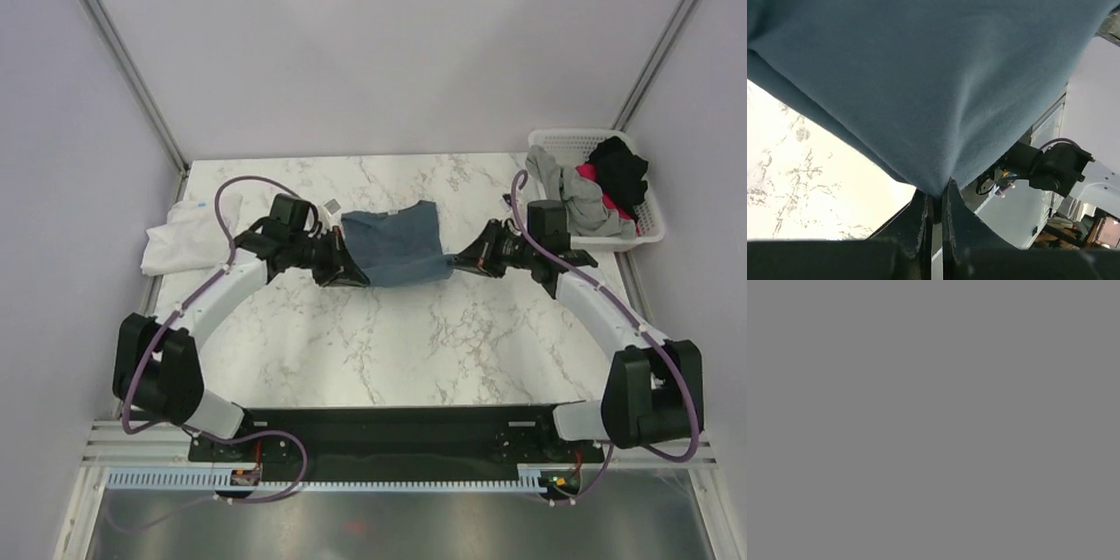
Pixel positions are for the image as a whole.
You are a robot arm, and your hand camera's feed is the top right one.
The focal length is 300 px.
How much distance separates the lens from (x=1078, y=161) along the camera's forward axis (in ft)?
1.65

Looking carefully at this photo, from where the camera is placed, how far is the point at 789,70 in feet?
0.56

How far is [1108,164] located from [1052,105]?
0.824 feet

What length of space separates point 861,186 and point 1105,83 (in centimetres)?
64.3

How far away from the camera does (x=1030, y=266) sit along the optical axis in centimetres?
3.2

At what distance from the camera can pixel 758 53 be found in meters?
0.17

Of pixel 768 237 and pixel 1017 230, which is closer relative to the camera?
pixel 768 237

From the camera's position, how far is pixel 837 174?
11.99 inches

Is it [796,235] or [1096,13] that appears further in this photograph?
[796,235]

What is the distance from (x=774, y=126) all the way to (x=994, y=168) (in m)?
0.40

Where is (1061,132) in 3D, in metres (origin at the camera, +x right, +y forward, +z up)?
(0.368, 0.847, 0.022)

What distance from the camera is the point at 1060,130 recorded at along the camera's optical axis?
2.780 ft

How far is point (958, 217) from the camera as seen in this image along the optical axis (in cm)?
9.3

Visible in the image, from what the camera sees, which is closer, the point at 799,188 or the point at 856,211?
the point at 799,188

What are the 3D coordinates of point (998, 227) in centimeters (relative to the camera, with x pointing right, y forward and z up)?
(16.0, 72.0, -21.2)

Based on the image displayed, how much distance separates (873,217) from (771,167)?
0.15 meters

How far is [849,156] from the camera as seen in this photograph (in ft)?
1.01
